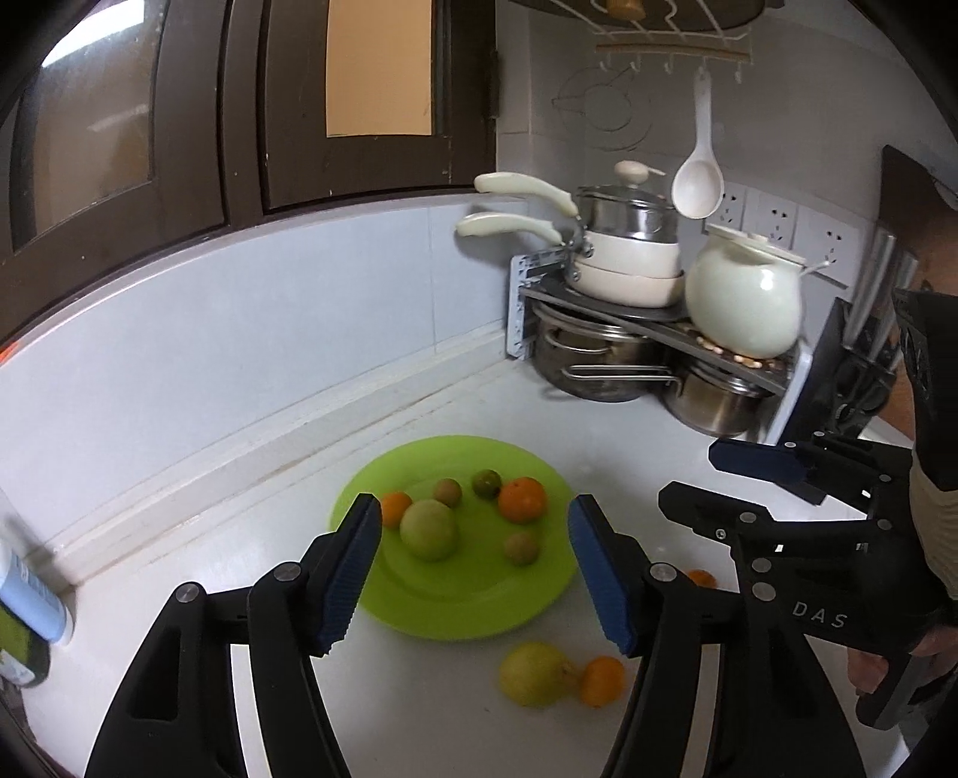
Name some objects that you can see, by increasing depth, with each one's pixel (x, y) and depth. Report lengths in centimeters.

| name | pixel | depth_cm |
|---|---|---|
| green round fruit | [534, 674] | 17.3 |
| orange fruit | [602, 681] | 17.7 |
| orange fruit | [702, 578] | 22.4 |
| green plate | [475, 592] | 26.0 |
| green round fruit | [429, 528] | 27.1 |
| green round fruit | [521, 548] | 27.5 |
| orange fruit | [523, 500] | 30.2 |
| orange fruit | [394, 505] | 30.2 |
| green round fruit | [447, 491] | 32.4 |
| green round fruit | [486, 484] | 33.0 |
| white ladle | [698, 189] | 33.8 |
| stainless steel pot | [625, 211] | 37.4 |
| white saucepan | [624, 228] | 38.4 |
| stainless steel pot | [712, 401] | 39.6 |
| white saucepan | [633, 290] | 40.1 |
| stainless steel pot | [597, 361] | 43.4 |
| metal pot rack | [537, 275] | 50.5 |

